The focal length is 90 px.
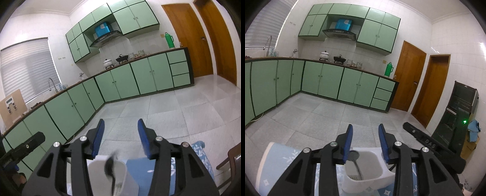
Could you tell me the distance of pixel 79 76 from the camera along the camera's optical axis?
2.382 metres

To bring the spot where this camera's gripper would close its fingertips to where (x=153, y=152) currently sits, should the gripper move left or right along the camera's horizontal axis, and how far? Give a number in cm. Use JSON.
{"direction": "right", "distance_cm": 2.6}

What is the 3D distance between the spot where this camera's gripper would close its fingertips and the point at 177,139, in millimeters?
874

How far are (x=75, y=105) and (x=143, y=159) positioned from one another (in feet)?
5.195

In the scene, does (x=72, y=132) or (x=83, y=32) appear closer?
(x=72, y=132)

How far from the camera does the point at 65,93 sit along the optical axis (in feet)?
4.515

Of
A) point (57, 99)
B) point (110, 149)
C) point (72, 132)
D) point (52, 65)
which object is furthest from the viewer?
point (52, 65)

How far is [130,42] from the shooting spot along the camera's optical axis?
198.5 centimetres

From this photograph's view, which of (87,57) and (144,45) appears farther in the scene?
(87,57)

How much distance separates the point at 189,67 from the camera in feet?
4.339

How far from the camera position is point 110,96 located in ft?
7.378

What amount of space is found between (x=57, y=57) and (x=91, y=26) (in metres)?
1.160

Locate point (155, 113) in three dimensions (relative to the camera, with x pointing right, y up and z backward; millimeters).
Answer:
(498, -209, -1259)

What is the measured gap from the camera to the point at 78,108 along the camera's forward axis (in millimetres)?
1579

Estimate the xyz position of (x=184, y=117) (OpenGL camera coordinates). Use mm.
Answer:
(774, -231, -902)

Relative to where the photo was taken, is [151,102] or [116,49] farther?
[116,49]

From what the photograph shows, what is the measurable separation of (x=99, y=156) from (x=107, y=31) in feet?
7.746

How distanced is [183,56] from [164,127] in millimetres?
1324

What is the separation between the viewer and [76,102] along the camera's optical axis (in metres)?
1.570

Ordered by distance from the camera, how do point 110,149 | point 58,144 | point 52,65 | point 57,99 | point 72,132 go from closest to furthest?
point 58,144, point 110,149, point 57,99, point 72,132, point 52,65

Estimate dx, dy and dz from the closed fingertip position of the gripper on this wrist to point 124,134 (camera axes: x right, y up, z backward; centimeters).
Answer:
(4.8, -40.9, -96.9)

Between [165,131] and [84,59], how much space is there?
8.601 feet

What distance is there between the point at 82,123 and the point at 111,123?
589mm

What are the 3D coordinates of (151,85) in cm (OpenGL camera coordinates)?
(61.7, 27.2, -177.4)

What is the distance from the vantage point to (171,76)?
1.536m

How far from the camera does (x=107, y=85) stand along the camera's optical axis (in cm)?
213.5

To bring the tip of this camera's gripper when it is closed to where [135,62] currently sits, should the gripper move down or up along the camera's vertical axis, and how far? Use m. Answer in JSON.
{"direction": "up", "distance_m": 0.735}
